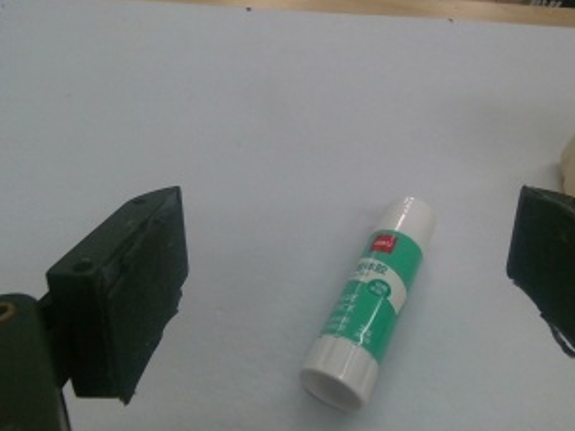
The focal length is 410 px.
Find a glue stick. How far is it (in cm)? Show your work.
Pixel: (342, 361)
Opposite edges: (346, 288), (397, 313)
Size in pixels = sqrt((397 - 346)^2 + (313 - 288)^2) = 57 px
True size: about 2.1 cm
Distance = focal length * true size / size in pixels = 410 * 2.1 / 57 = 15.1 cm
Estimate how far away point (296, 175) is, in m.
0.23
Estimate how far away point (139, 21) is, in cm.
31.4
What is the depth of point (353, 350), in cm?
14.1
